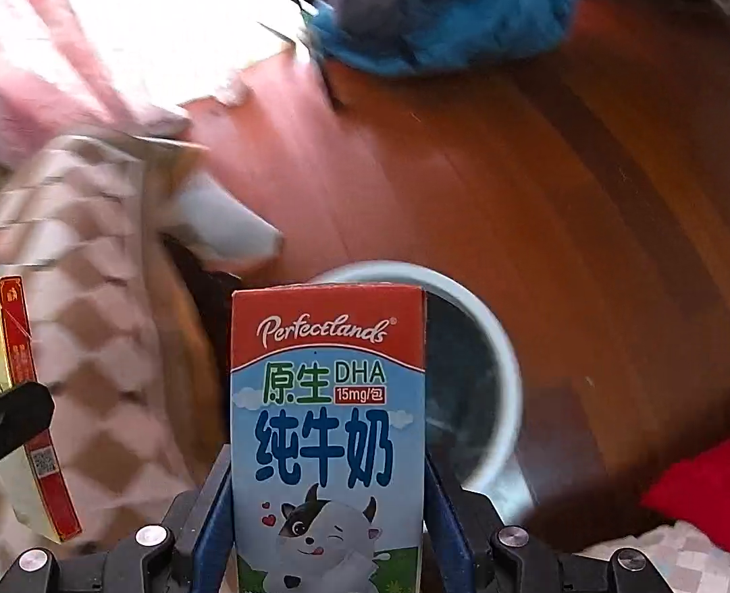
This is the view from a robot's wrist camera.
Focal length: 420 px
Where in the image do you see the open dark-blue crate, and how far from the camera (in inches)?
Open dark-blue crate not visible
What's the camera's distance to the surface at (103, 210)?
Approximately 15.0 inches
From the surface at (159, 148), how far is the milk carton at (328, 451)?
Approximately 21.1 inches
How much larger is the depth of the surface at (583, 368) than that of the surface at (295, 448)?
Approximately 18.8 inches
